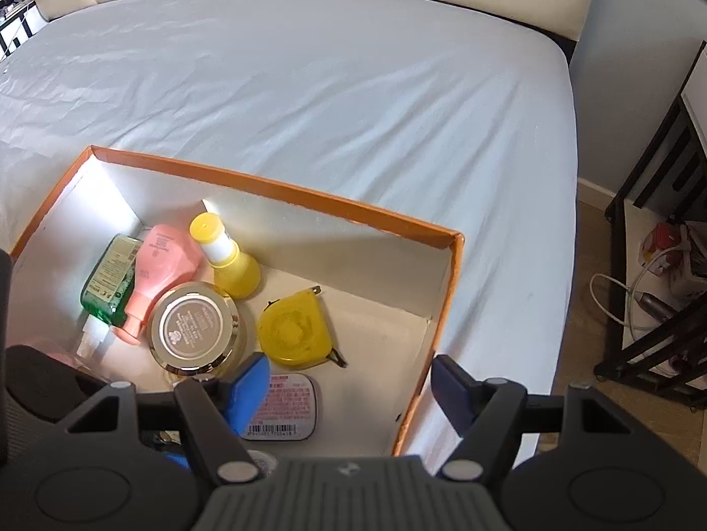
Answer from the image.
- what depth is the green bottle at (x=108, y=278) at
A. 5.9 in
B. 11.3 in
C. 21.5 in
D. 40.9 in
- B
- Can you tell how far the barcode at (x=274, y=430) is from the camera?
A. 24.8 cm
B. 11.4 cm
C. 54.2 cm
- A
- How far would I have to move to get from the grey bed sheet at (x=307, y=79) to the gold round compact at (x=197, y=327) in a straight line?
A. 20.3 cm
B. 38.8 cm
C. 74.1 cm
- B
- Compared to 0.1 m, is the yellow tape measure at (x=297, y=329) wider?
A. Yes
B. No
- B
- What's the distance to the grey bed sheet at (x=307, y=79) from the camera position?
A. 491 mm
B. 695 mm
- A
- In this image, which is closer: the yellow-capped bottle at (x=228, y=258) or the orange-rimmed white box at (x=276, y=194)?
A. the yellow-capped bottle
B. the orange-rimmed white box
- B
